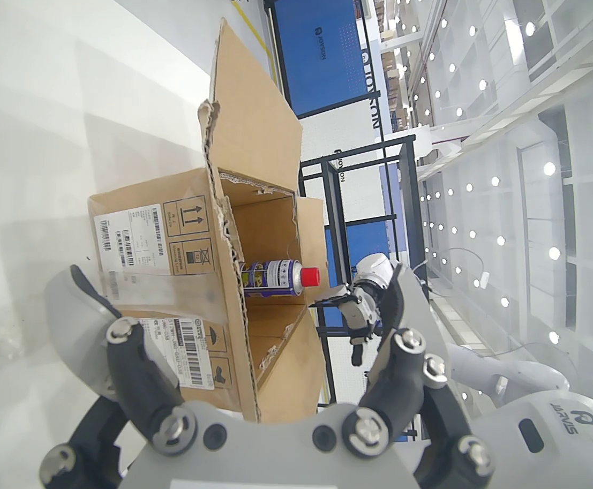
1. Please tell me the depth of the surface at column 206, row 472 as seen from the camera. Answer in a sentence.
The camera sees the surface at column 206, row 472 at a depth of 0.05 meters.
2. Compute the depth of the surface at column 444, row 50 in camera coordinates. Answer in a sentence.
The distance between the camera and the surface at column 444, row 50 comes out to 4.79 meters.
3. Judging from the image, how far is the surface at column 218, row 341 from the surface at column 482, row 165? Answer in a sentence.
The actual distance between the surface at column 218, row 341 and the surface at column 482, row 165 is close to 6.30 meters.
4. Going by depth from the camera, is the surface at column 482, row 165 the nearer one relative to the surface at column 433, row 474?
nope
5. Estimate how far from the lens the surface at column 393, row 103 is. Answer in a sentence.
The camera is separated from the surface at column 393, row 103 by 5.14 meters.
